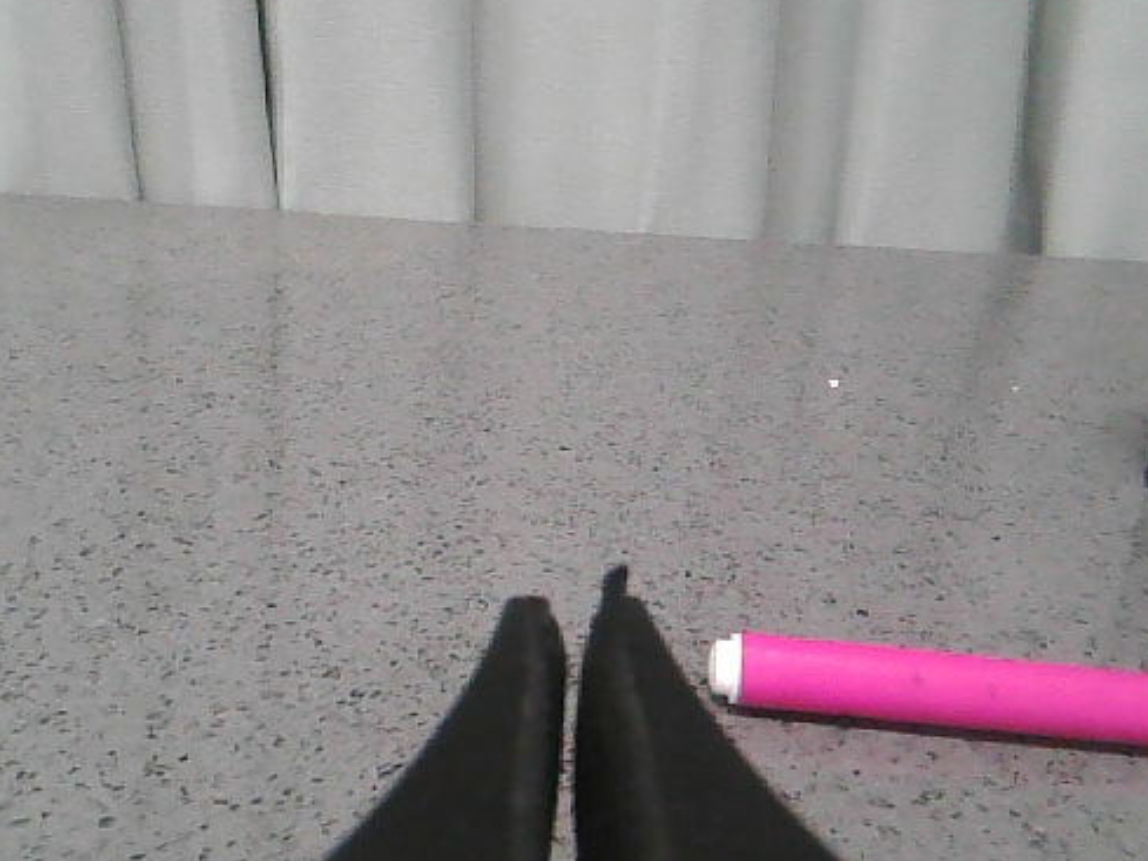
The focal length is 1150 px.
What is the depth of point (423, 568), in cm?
30.5
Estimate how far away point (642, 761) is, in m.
0.082
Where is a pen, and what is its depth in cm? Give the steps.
Position in the image: (761, 672)
Edges: (1016, 734), (1023, 661)
Apparent span = √((1023 - 1016)² + (734 - 661)²) = 73 px
Physical span ≈ 1.5 cm
Depth = focal length × physical span / apparent span = 1150 × 1.5 / 73 = 23.6 cm
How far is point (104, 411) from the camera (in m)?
0.384
